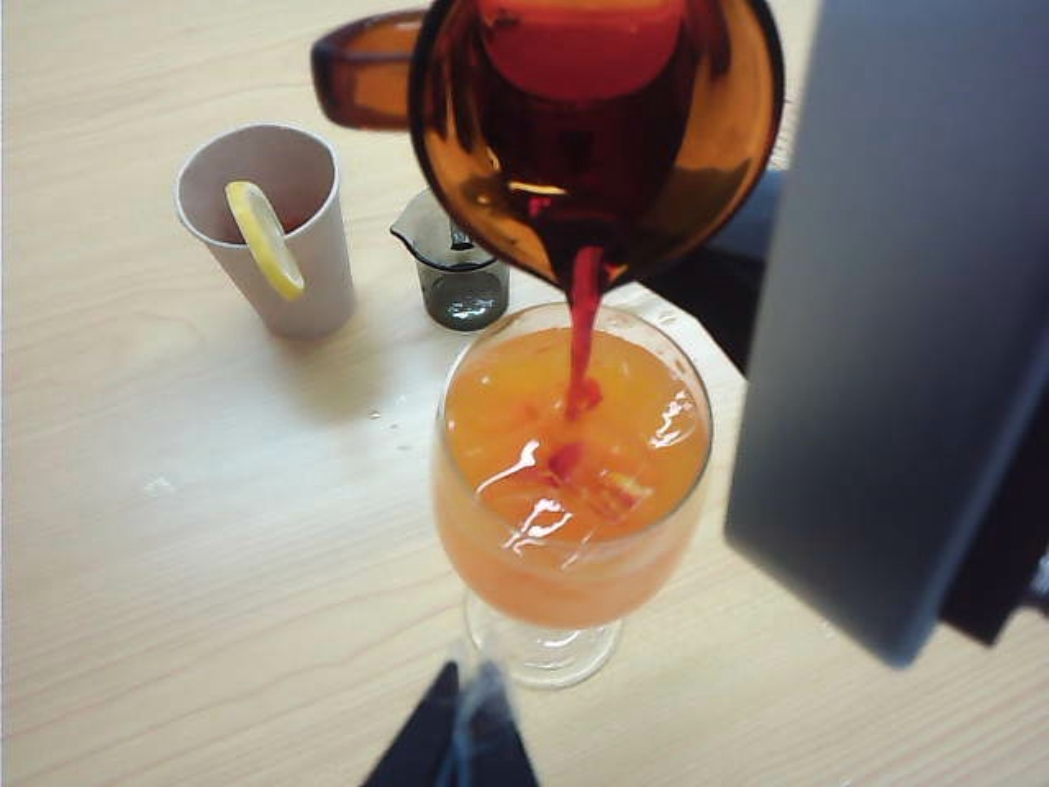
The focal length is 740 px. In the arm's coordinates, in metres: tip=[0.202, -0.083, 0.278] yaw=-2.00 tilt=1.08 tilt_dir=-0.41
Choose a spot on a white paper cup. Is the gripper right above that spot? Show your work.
White paper cup: pixel (292, 164)
Spot straight below the gripper: below the image
Offset right in the image ≈ -0.122 m
Offset up in the image ≈ 0.276 m
Image right, in the arm's axes = (cos(yaw), sin(yaw)) = (cos(-2.00), sin(-2.00)) = (-0.416, -0.909)
Image up, in the arm's axes = (-sin(yaw), cos(yaw)) = (0.909, -0.416)
Move = offset right × image right + offset up × image up = -0.122 × (-0.416, -0.909) + 0.276 × (0.909, -0.416) = (0.302, -0.004) m
Target = tip + move = (0.202, -0.083) + (0.302, -0.004) = (0.504, -0.087) m
Length of the move = √(0.302² + (-0.004)²) = 0.302 m
Lined up (within 0.02 m)? 0.302 ≥ 0.02, so no
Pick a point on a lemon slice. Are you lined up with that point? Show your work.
Lemon slice: pixel (256, 220)
Spot straight below the gripper: below the image
Offset right in the image ≈ -0.111 m
Offset up in the image ≈ 0.200 m
Image right, in the arm's axes = (cos(yaw), sin(yaw)) = (cos(-2.00), sin(-2.00)) = (-0.416, -0.909)
Image up, in the arm's axes = (-sin(yaw), cos(yaw)) = (0.909, -0.416)
Move = offset right × image right + offset up × image up = -0.111 × (-0.416, -0.909) + 0.200 × (0.909, -0.416) = (0.228, 0.018) m
Target = tip + move = (0.202, -0.083) + (0.228, 0.018) = (0.430, -0.065) m
Length of the move = √(0.228² + 0.018²) = 0.229 m
Lined up (within 0.02 m)? 0.229 ≥ 0.02, so no
